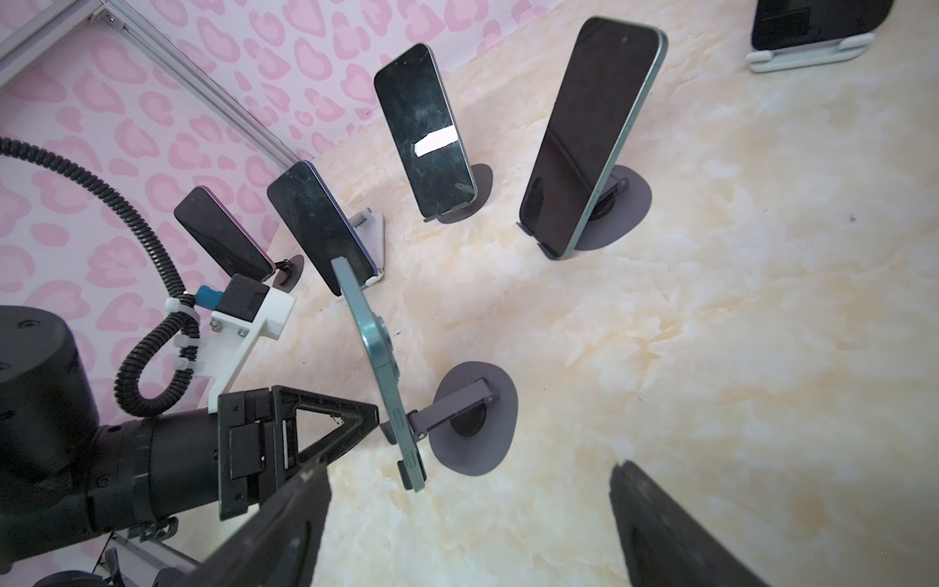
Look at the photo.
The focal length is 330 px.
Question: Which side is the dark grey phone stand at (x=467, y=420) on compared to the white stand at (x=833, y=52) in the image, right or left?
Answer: left

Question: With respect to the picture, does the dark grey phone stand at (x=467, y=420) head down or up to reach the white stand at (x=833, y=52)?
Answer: up

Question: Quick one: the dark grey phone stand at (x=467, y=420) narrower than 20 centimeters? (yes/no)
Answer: Yes

